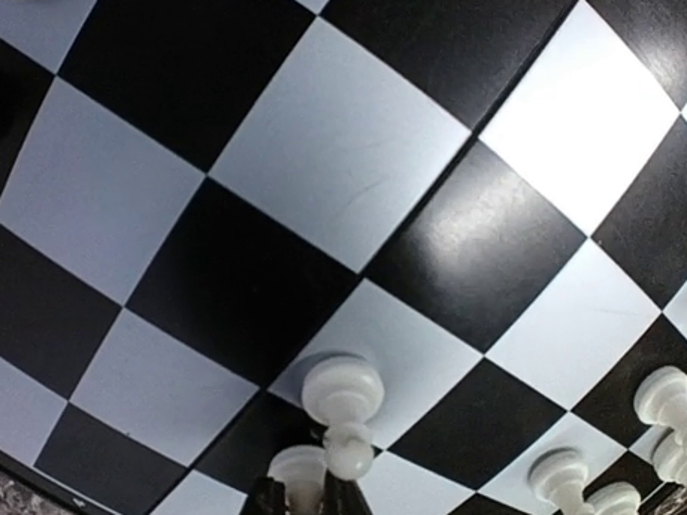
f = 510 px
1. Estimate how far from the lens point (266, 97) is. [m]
Point (266, 97) sits about 0.077 metres away.
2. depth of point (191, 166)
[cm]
8.1 centimetres from the camera.
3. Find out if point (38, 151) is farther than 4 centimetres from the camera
Yes
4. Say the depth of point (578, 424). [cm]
It's about 11.4 centimetres away.
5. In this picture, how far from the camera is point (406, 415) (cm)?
Approximately 10.7 centimetres.
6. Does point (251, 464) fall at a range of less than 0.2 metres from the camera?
Yes
